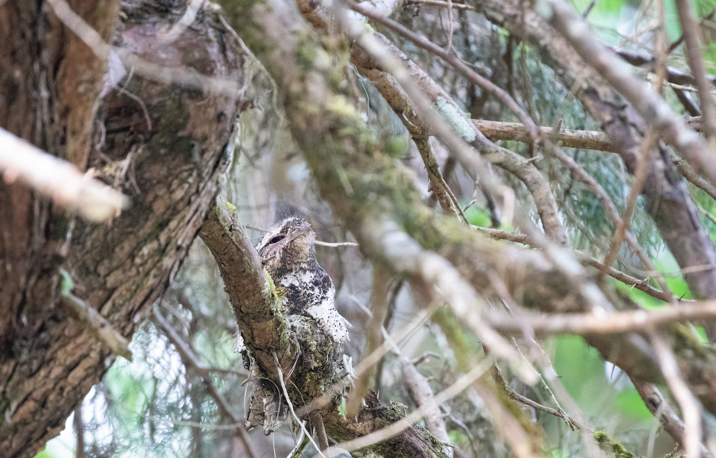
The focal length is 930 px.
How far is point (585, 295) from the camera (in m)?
0.688
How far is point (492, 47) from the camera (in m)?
1.506
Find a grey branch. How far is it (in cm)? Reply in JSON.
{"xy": [97, 325], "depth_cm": 78.9}
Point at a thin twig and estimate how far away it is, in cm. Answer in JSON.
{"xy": [588, 262], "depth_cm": 103.8}
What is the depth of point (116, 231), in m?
0.828
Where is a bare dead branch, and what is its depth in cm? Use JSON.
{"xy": [550, 132], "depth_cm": 107.2}
